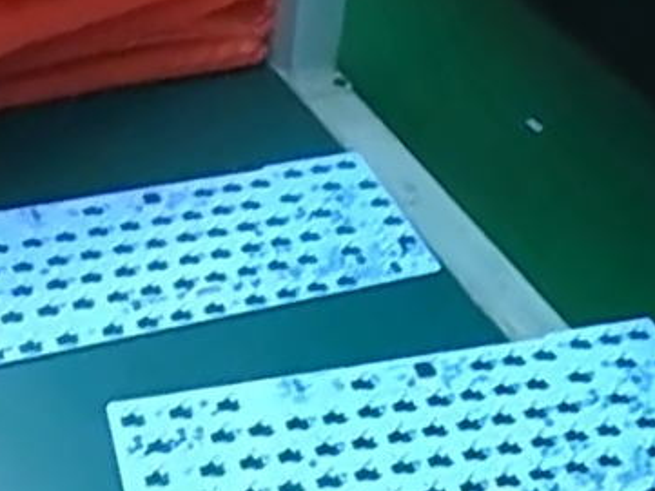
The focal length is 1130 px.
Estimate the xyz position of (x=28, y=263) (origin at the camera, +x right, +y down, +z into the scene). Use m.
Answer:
(-0.168, 0.010, 0.638)

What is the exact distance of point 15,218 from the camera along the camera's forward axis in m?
0.66

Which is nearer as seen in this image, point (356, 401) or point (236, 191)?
point (356, 401)

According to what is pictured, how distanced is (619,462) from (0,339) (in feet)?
1.07

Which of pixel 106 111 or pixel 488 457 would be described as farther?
pixel 106 111

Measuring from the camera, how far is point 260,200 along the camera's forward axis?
703mm

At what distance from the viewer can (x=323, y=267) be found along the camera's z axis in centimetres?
66.5

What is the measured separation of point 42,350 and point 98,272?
0.214 ft

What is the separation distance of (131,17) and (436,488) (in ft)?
1.25

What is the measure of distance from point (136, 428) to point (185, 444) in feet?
0.08

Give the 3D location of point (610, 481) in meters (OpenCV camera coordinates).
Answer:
(0.140, 0.117, 0.549)

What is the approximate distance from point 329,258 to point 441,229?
0.261 feet

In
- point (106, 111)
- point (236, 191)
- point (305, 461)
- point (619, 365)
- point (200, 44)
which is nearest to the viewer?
point (305, 461)

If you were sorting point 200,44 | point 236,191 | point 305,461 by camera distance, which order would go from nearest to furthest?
1. point 305,461
2. point 236,191
3. point 200,44

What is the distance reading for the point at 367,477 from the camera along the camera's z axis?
0.54 m

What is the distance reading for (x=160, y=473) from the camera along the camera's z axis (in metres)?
0.53

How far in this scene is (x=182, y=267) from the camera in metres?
0.65

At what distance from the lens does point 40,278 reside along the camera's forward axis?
632 mm

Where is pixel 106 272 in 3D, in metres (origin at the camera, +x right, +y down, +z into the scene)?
(-0.125, 0.016, 0.639)

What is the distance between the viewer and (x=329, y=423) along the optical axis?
1.838 feet

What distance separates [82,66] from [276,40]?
149mm

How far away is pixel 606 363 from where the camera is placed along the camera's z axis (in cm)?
61.4

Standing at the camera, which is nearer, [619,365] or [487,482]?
[487,482]
